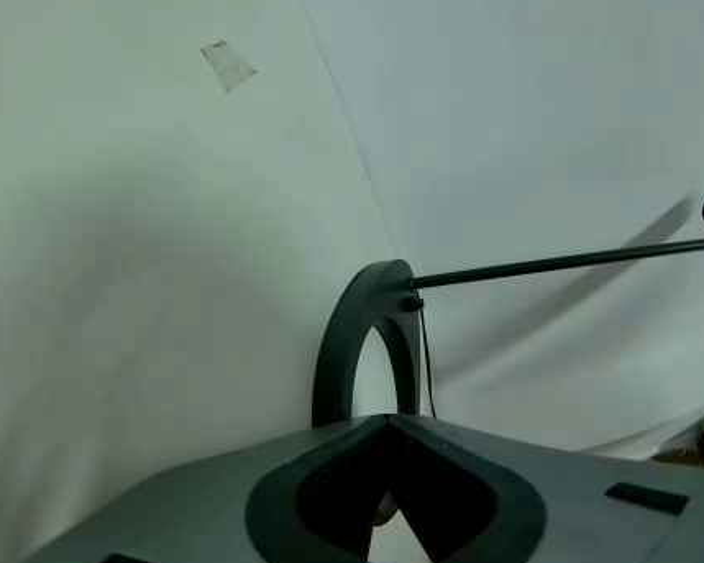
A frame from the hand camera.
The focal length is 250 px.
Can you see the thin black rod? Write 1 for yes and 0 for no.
1

